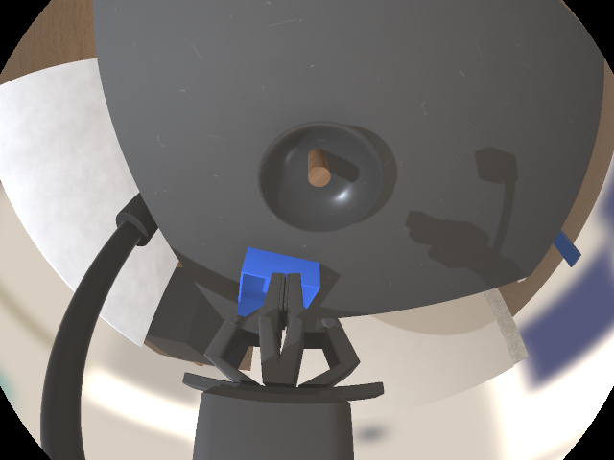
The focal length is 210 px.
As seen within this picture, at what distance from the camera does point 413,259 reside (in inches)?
15.68

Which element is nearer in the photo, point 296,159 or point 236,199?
point 296,159

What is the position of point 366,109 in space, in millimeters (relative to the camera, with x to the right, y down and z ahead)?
(74, -148, 227)

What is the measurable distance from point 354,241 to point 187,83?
0.353 metres

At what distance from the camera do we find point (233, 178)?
28.9 cm

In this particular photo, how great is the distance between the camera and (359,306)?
509 millimetres

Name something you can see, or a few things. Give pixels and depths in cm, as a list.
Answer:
- bowl (331, 199): 30.2 cm
- bin (264, 268): 35.0 cm
- cylinder (318, 168): 21.0 cm

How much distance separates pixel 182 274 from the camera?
156.1 cm

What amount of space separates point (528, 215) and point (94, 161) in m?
1.156

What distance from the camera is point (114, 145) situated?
17.56 inches

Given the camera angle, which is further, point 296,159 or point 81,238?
point 81,238

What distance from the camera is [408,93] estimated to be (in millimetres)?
208

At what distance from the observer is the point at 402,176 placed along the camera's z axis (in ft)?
0.935

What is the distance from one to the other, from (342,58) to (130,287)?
0.788 metres

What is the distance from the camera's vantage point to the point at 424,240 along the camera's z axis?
0.365 meters

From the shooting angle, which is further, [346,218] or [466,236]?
[466,236]

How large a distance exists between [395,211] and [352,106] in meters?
0.178

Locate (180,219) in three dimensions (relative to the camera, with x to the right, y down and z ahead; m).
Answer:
(-0.224, -0.018, 0.336)
